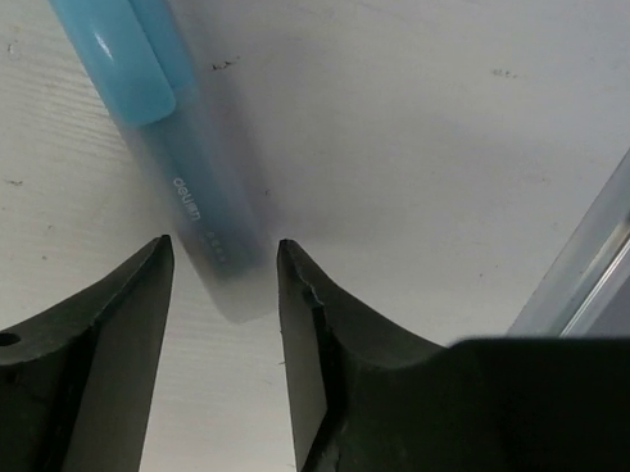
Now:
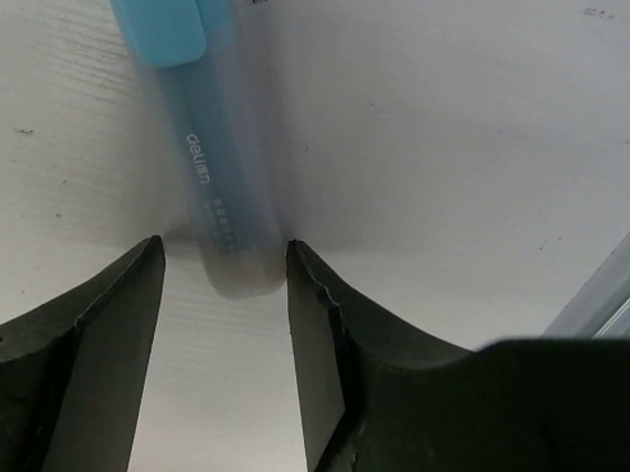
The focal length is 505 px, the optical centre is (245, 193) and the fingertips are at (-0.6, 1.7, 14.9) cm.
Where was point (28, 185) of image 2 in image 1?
[17, 230]
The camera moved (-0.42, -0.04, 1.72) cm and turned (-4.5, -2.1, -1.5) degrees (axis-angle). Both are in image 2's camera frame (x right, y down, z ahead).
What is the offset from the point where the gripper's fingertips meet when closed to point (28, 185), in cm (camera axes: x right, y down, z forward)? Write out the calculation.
Match in image 1: (17, 230)
Lens distortion: small, but there's too little parallax to triangulate reliably
Depth by eye ≈ 14.1 cm
Right of the camera = (x − centre x) × depth / focal length = (28 − 245) × 14.1 / 505 = -6.1 cm
Down from the camera = (y − centre y) × depth / focal length = (185 − 193) × 14.1 / 505 = -0.2 cm
From the fingertips = (right, down, depth) − fingertips = (-6.1, -0.2, 14.1) − (-0.6, 1.7, 14.9) = (-5.5, -1.9, -0.8) cm
Between the fingers? no
